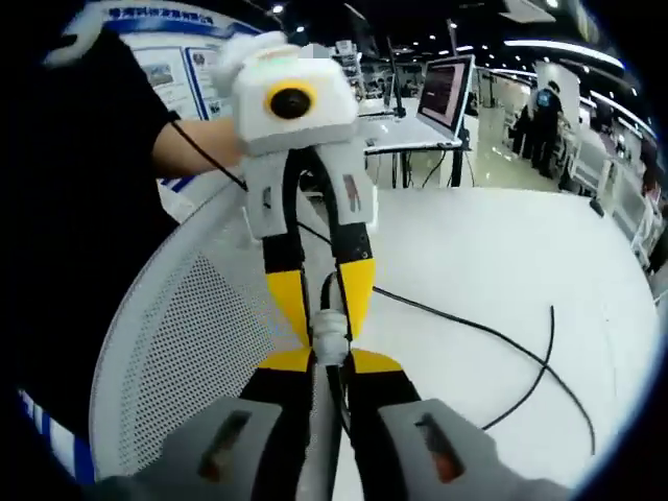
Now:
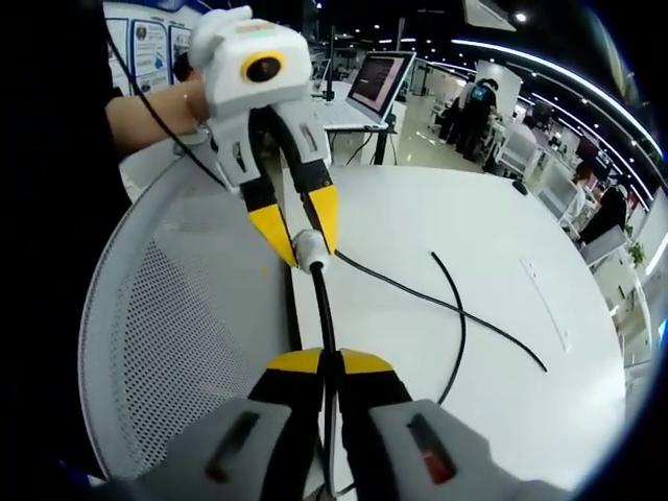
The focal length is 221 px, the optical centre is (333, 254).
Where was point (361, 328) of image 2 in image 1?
[417, 375]
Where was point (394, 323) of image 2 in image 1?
[453, 372]
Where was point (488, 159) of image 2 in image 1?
[563, 174]
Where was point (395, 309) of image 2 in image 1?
[458, 356]
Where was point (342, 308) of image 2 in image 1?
[401, 351]
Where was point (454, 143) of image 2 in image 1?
[529, 158]
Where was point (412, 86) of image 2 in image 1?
[481, 97]
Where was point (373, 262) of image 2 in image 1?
[442, 300]
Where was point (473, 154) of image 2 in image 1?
[549, 170]
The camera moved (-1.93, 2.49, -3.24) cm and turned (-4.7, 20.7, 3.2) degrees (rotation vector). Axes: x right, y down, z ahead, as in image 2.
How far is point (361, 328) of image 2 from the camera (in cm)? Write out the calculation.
Match in image 1: (417, 375)
Lens distortion: too large to triangulate
Estimated depth ≈ 31.6 cm
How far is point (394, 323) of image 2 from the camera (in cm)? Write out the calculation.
Match in image 1: (453, 372)
Lens distortion: too large to triangulate
Estimated depth ≈ 32.3 cm
